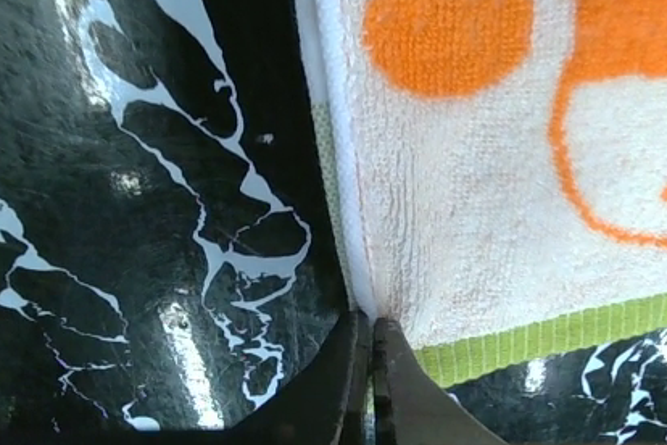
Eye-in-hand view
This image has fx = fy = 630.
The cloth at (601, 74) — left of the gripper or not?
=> No
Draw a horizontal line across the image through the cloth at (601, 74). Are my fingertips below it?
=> Yes
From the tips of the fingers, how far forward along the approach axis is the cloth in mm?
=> 31 millimetres
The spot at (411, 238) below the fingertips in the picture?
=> No
